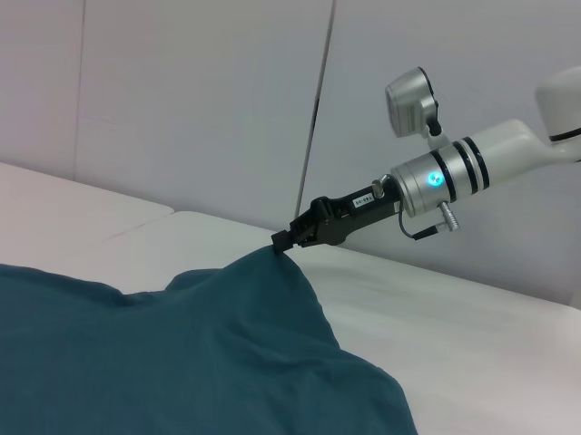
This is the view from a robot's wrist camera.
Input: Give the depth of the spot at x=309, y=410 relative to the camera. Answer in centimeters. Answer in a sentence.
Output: The spot at x=309, y=410 sits 39.4 centimeters from the camera.
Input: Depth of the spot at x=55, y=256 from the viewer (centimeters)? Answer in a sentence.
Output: The spot at x=55, y=256 has a depth from the camera of 60.5 centimeters.
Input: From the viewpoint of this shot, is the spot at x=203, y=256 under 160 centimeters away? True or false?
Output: true
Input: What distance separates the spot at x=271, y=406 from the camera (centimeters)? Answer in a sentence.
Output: The spot at x=271, y=406 appears at a camera distance of 39.5 centimeters.
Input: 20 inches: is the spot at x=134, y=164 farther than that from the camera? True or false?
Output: true
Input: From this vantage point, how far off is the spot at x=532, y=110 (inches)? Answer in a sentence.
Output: The spot at x=532, y=110 has a depth from the camera of 28.0 inches.
